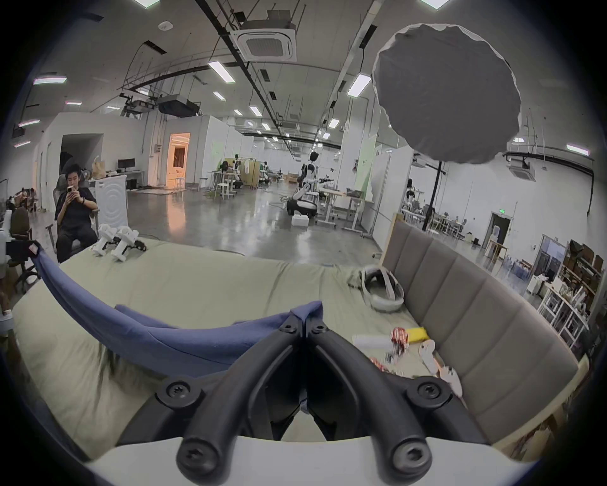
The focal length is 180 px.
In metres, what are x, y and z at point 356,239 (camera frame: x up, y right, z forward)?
(0.080, 1.008, 3.335)

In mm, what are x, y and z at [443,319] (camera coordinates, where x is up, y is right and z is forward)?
(-279, 517, 494)

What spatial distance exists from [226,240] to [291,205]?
2033 mm

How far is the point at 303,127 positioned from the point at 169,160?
5.711 metres

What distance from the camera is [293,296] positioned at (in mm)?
740

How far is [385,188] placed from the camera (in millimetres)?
2982

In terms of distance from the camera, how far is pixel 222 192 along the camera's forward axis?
4.983m

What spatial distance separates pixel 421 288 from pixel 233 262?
0.930 m

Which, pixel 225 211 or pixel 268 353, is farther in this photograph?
pixel 225 211

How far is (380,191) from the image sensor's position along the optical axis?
3235 mm

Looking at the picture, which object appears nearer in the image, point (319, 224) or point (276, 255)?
point (276, 255)

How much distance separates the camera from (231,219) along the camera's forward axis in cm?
337.9

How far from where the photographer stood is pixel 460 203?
5.431 m

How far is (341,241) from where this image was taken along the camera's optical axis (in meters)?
3.083

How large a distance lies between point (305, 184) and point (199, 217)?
2.419 meters

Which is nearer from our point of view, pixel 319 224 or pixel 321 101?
pixel 319 224

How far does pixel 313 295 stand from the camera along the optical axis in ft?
2.523

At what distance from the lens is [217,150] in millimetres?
6157

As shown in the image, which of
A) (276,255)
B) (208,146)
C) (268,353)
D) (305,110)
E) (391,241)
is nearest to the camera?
(268,353)

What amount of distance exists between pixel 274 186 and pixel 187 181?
350.8cm

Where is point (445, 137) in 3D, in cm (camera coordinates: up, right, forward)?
(57.3, 76.5, 65.7)

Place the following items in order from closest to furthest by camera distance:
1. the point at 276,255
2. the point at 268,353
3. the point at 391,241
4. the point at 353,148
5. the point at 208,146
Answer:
the point at 268,353 < the point at 391,241 < the point at 276,255 < the point at 353,148 < the point at 208,146

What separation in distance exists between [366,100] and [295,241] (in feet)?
18.362
